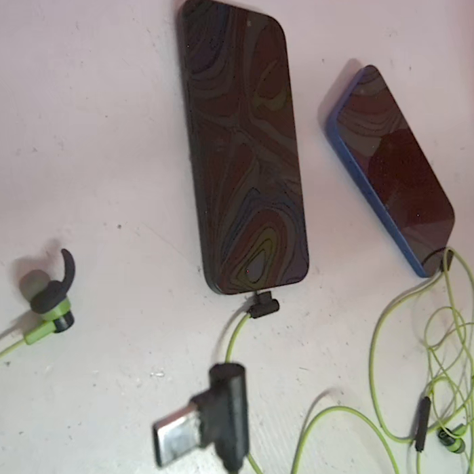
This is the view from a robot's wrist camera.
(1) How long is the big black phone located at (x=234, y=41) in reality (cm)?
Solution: about 14.9 cm
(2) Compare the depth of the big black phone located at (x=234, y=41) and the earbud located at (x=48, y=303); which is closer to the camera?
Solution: the earbud
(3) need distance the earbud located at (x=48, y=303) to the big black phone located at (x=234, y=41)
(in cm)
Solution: about 16.6 cm
